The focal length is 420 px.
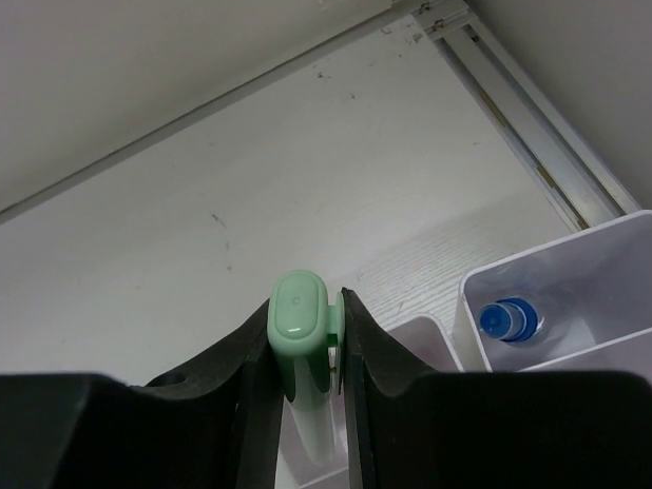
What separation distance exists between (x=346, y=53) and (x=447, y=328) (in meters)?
0.289

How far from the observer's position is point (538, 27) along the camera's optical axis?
1.249ft

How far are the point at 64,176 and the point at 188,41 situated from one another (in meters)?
0.215

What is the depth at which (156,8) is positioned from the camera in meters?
0.354

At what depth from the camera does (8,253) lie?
43.9 centimetres

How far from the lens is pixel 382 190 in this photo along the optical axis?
1.192 ft

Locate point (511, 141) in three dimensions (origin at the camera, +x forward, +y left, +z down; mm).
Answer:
(369, -166, -92)

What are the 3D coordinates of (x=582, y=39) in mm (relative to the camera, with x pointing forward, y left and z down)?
(343, -215, -172)

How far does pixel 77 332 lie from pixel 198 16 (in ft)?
1.020

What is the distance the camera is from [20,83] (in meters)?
0.365

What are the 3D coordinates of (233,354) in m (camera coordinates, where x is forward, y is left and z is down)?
(0.089, 0.020, 0.024)

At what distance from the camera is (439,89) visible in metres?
0.384

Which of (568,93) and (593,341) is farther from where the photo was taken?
(568,93)

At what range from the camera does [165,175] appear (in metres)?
0.425

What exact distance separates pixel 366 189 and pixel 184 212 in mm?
177

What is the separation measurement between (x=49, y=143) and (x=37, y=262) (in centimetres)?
12.4

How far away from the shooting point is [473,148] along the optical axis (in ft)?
1.172

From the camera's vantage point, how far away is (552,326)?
29.0 cm

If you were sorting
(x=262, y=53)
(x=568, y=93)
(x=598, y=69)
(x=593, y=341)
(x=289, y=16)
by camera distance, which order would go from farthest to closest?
1. (x=262, y=53)
2. (x=289, y=16)
3. (x=568, y=93)
4. (x=598, y=69)
5. (x=593, y=341)

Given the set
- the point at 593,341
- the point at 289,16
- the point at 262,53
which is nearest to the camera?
the point at 593,341

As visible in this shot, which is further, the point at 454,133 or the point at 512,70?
the point at 512,70

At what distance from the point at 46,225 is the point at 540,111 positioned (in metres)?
0.505
